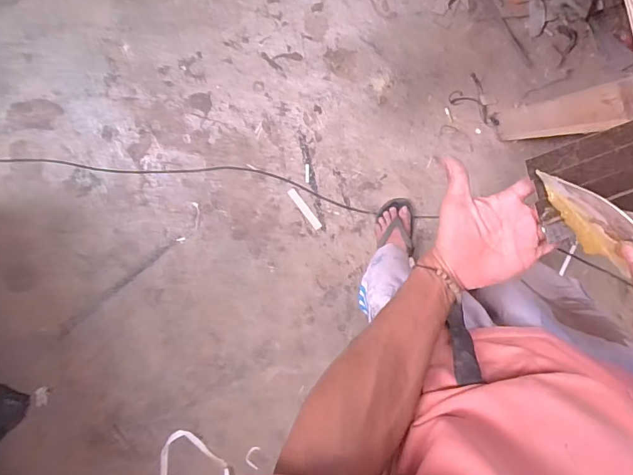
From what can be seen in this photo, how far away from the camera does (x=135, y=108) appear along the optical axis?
51.42 inches

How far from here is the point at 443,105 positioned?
1220mm

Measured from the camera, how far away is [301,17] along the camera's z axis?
1.214 m

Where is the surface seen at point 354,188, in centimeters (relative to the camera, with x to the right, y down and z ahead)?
(11.4, -14.6, 128.0)

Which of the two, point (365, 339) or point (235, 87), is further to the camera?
point (235, 87)

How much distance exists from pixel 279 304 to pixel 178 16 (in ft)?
2.925

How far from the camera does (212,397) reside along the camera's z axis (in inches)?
54.36

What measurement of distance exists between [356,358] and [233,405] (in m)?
1.114

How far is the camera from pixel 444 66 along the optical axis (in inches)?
47.48

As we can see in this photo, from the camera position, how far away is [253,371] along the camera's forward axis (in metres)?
1.401

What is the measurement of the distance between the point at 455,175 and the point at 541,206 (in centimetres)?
9.1

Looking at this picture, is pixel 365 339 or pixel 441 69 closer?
pixel 365 339

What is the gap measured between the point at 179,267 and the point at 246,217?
10.20 inches

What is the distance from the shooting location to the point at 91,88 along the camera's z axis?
51.94 inches

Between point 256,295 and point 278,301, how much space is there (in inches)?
2.88

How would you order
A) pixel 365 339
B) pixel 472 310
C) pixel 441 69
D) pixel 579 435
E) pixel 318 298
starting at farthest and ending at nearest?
pixel 318 298 → pixel 441 69 → pixel 472 310 → pixel 365 339 → pixel 579 435

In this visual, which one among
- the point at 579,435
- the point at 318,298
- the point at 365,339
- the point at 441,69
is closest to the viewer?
the point at 579,435

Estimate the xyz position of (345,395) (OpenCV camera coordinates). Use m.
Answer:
(0.025, 0.132, 0.366)

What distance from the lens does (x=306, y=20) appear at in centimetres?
121.4

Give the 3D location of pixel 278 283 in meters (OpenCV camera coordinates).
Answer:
(-0.115, 0.141, 1.345)

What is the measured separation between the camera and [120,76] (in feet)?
4.257

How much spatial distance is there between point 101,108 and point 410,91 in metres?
0.917

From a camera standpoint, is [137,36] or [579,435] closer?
[579,435]
